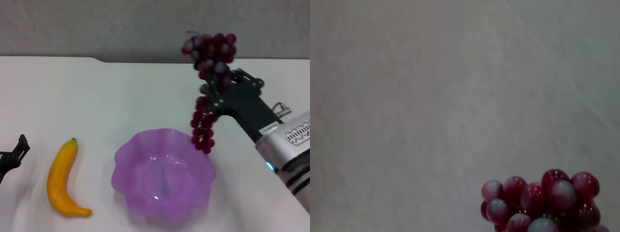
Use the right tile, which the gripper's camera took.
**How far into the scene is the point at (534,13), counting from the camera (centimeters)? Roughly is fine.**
60

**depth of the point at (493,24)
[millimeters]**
638

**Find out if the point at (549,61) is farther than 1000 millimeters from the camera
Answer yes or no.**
No.

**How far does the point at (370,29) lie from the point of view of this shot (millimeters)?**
801

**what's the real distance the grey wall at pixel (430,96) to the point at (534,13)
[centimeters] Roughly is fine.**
29

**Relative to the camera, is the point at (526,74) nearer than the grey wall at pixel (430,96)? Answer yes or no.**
Yes.

